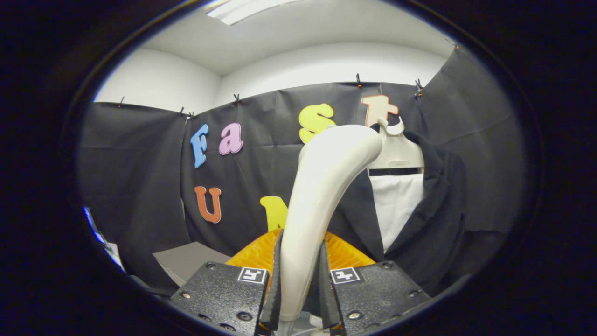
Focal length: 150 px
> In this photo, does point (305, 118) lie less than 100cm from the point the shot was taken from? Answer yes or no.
yes
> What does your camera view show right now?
My gripper is holding a smooth, curved cream-white object, with black curtains, colourful letters and a black garment with a white front behind it.
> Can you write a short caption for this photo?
A gripper holds a curved cream-white object in front of black curtains decorated with colourful letters.
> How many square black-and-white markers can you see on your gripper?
There are two square black-and-white markers on my gripper.
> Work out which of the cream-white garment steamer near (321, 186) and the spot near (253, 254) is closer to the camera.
spot near (253, 254)
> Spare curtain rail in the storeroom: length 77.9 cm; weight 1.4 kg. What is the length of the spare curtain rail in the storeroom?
The spare curtain rail is 77.9 cm long.
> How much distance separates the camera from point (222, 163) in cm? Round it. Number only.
88
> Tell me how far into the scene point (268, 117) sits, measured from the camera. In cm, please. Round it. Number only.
81
